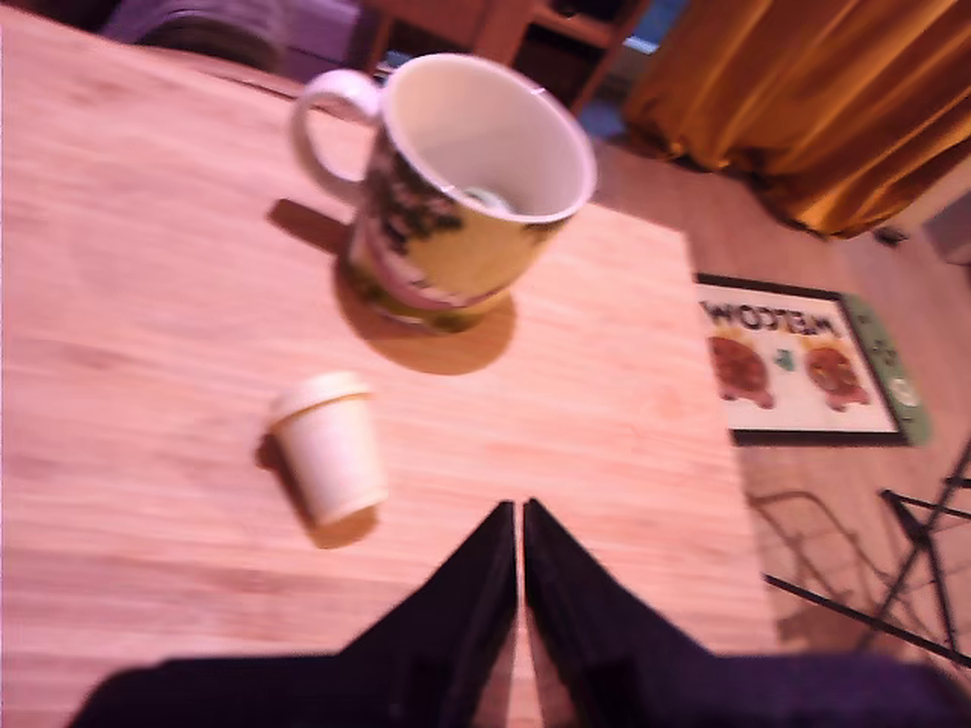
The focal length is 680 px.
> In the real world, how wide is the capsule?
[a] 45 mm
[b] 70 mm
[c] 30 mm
[c]
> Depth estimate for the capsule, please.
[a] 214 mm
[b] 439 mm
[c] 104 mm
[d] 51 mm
[a]
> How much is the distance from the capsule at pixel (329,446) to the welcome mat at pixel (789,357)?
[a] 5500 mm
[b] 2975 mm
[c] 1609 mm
[c]
